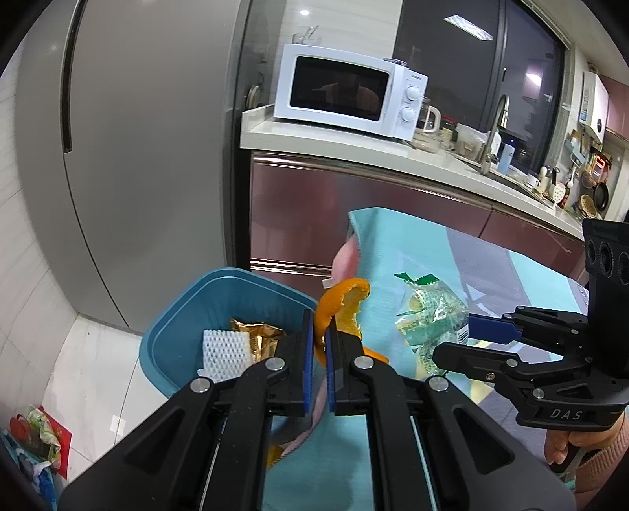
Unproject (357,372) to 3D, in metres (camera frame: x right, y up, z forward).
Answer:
(0.014, -0.041, 0.076)

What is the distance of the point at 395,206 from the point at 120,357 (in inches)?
48.33

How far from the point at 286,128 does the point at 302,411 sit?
2.081 ft

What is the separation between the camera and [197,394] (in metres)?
0.06

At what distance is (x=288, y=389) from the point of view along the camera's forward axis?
71mm

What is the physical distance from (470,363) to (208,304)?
0.33m

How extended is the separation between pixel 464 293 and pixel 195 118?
1.796 ft

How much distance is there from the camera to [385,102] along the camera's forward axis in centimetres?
60.5

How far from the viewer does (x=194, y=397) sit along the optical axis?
0.06 metres

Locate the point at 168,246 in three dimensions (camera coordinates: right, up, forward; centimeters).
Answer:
(-38.7, 2.1, 55.1)

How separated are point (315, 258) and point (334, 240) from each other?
3.25 inches

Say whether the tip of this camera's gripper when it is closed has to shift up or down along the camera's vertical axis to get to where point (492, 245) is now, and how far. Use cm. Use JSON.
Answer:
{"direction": "up", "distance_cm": 5.4}

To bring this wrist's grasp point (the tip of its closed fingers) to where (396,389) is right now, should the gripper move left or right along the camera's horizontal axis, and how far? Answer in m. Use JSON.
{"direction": "right", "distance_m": 0.026}

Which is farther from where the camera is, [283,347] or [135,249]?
[135,249]

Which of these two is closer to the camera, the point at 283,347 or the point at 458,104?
the point at 283,347

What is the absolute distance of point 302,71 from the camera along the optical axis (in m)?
0.56

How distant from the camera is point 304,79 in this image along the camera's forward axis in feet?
1.89

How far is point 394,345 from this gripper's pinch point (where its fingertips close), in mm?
122

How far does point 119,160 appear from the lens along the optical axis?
39.2 centimetres

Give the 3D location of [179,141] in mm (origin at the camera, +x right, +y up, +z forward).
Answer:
(-278, 230, 396)

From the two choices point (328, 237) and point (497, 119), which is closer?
point (328, 237)

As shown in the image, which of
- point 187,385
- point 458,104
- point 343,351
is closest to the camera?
point 187,385

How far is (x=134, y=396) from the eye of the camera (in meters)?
0.64

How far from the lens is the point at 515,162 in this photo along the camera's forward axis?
1.23m

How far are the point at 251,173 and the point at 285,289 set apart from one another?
352 mm

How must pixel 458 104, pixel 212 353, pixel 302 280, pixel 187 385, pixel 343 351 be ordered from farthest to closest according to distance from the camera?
pixel 458 104 > pixel 302 280 > pixel 212 353 > pixel 343 351 > pixel 187 385

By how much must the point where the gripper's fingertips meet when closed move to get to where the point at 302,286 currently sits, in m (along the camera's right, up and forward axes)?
(-0.043, -0.067, 0.645)
